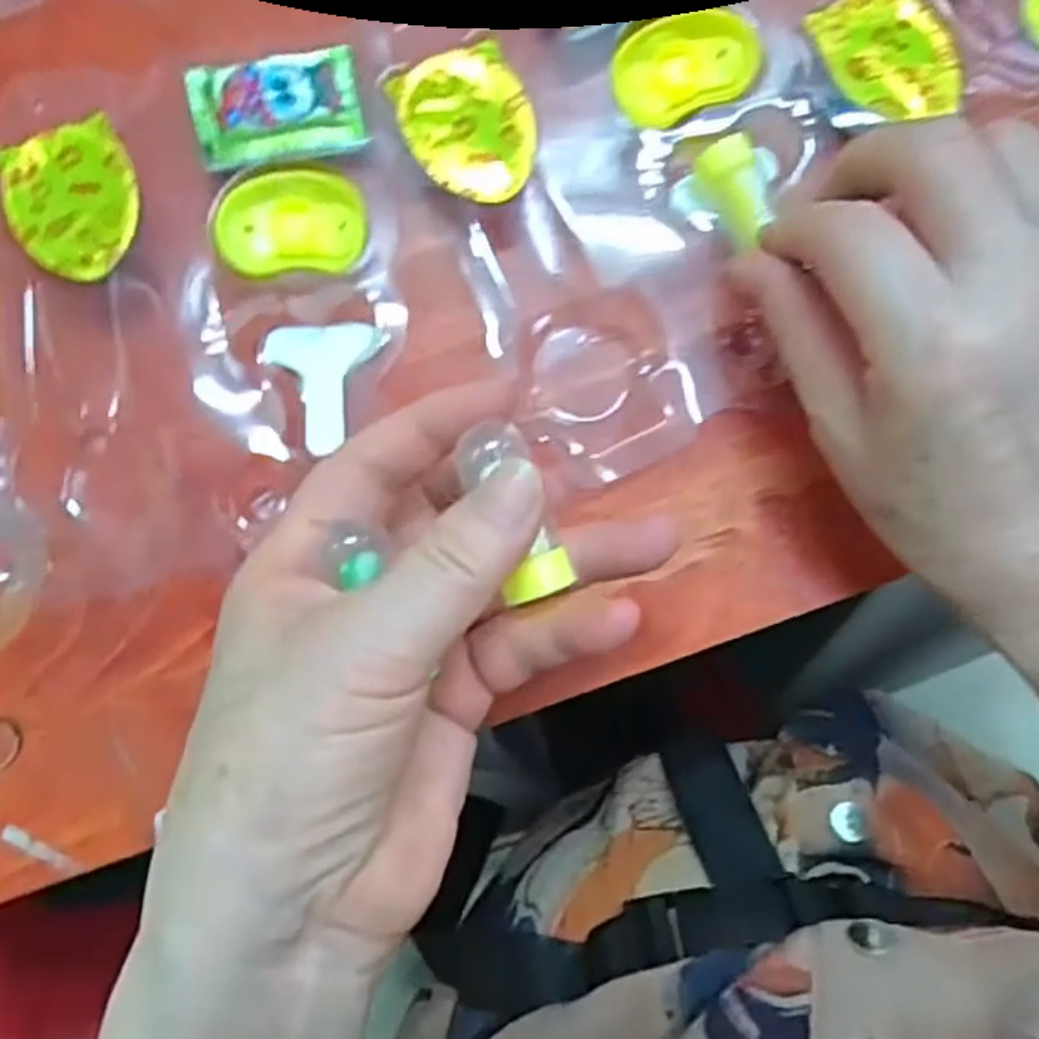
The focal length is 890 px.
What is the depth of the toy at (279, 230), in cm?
28.5
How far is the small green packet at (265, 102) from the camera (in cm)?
28.8
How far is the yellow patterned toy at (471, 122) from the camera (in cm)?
28.4
